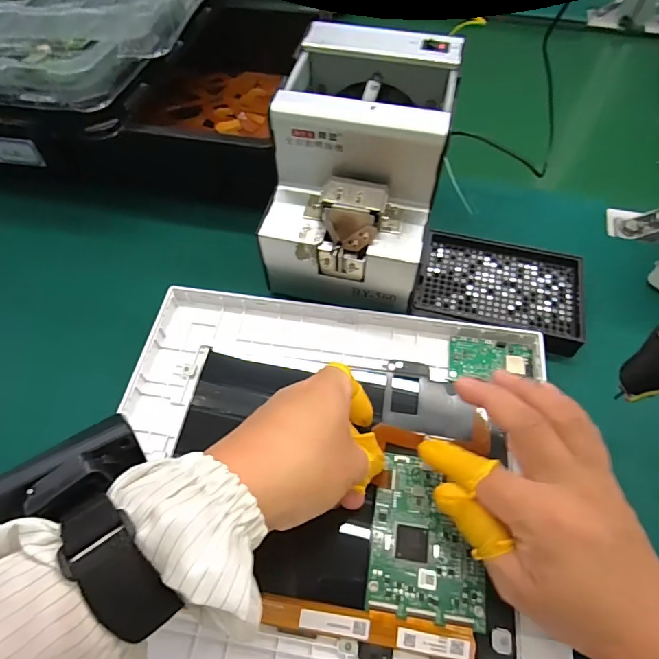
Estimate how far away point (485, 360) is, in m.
0.35
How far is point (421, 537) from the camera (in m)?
0.28
